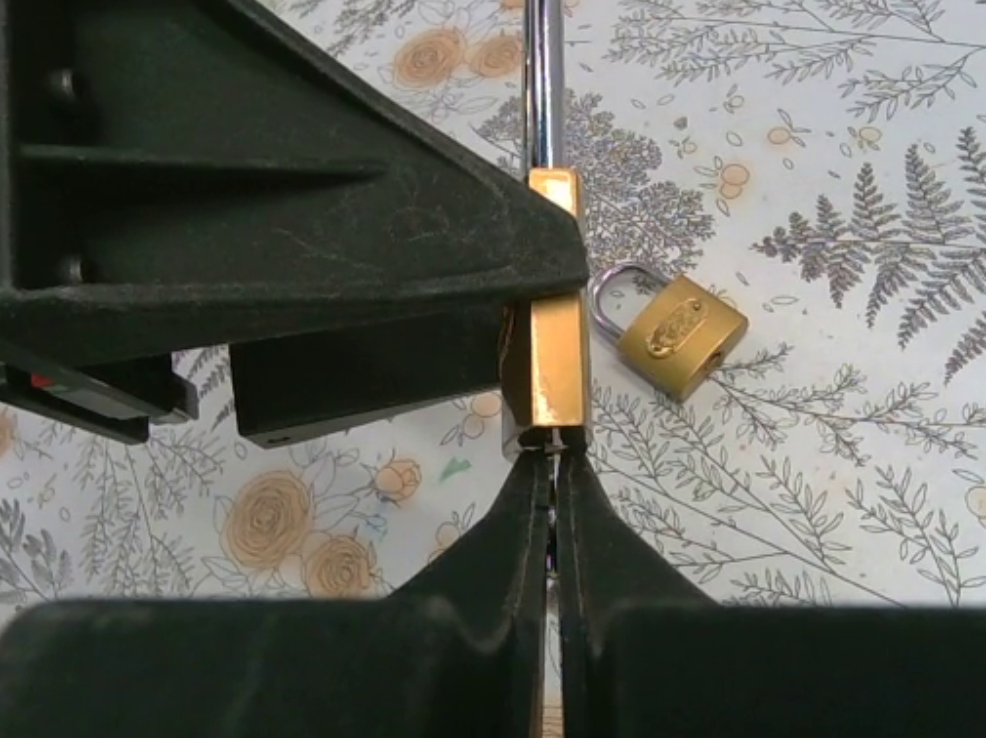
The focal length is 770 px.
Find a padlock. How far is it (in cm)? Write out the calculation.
Pixel: (686, 332)
Endpoints: (627, 362), (689, 279)
Size in the image = sqrt((689 - 627)**2 + (362 - 279)**2) = 104 px
Actual size ~ 3.7 cm
Distance = focal length * actual size / size in the image = 770 * 3.7 / 104 = 27.4 cm
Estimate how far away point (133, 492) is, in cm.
32.5
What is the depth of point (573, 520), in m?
0.107
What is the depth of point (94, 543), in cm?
32.0
